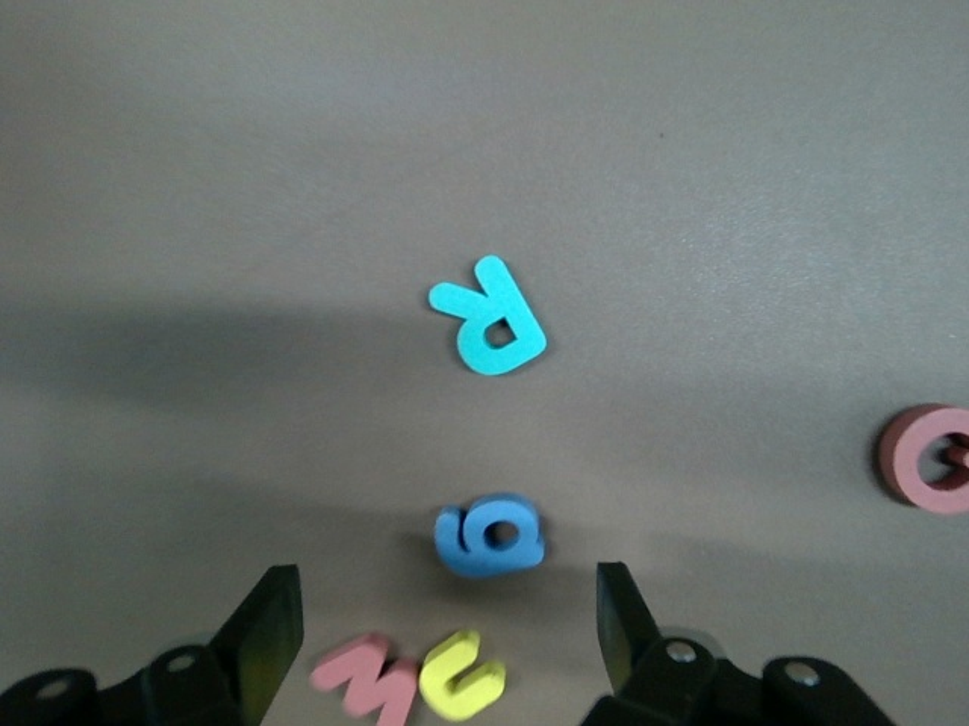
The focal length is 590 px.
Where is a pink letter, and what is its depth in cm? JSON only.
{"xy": [368, 681], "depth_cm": 19.3}
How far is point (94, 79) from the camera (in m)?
0.186
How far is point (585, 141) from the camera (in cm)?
17.9
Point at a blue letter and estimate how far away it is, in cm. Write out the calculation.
Location: (488, 536)
Edge pixels: (435, 547), (540, 526)
Size in pixels = sqrt((540 - 435)^2 + (547 - 526)^2) = 107 px
Physical size: about 3.4 cm
Distance = focal length * physical size / size in pixels = 590 * 3.4 / 107 = 18.7 cm
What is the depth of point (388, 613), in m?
0.198
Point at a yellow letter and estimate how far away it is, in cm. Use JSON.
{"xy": [461, 676], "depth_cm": 19.7}
